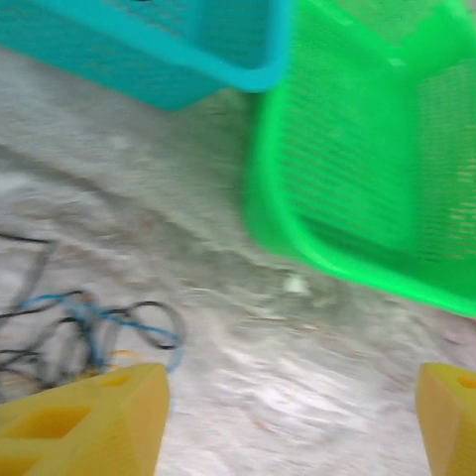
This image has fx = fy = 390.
### A vertical line starts at the photo's centre and slides sideways. To cross the green basket seen at x=377, y=187 before reaching a side edge, which way should it slide, left or right?
(1) left
(2) right
(2)

### If you ran np.fliplr on the photo, which side would the teal basket seen at x=166, y=54 appear on, right or left?
(1) left
(2) right
(2)

